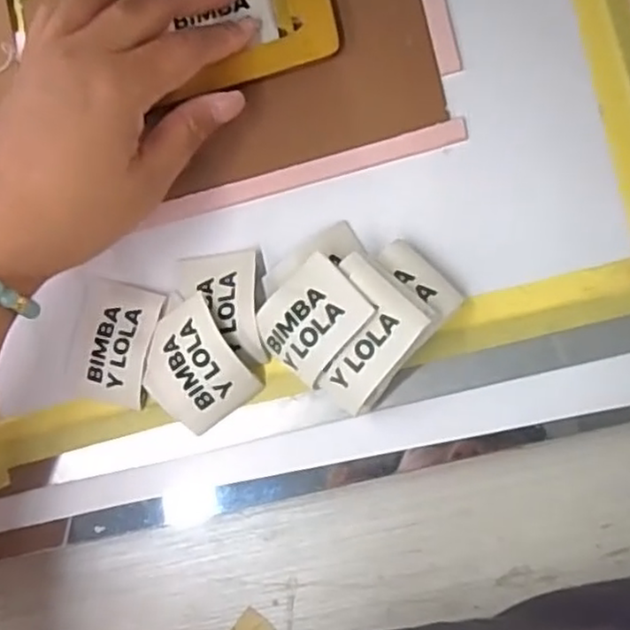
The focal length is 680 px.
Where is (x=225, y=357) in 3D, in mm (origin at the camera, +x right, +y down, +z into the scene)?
(-41, 19, 309)

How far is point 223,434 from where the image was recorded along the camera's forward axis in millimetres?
322

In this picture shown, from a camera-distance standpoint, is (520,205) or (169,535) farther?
(169,535)

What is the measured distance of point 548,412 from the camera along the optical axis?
0.976 ft

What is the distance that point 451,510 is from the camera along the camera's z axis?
31.7cm

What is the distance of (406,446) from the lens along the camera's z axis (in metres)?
0.307

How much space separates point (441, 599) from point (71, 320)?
0.224 meters

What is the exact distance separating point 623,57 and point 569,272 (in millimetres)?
97

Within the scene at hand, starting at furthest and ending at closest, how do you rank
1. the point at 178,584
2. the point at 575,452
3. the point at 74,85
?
the point at 178,584, the point at 575,452, the point at 74,85

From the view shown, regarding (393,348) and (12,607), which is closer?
(393,348)

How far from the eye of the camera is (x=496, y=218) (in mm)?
306

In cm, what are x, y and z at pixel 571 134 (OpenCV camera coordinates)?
(11.3, -7.9, 30.0)

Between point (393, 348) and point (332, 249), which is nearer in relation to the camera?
point (393, 348)

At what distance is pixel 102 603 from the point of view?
0.348 metres

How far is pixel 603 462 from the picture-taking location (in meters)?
0.302

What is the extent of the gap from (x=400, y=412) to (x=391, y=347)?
4.6 centimetres

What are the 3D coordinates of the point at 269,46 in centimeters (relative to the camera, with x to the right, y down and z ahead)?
(-2.1, -12.7, 32.9)

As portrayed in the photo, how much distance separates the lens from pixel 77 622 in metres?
0.350

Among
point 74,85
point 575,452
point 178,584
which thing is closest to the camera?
point 74,85

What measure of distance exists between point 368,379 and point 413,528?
0.280ft

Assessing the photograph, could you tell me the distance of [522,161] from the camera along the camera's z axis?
12.01 inches

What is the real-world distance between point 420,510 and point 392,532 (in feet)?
0.058

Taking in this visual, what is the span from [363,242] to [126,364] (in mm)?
126
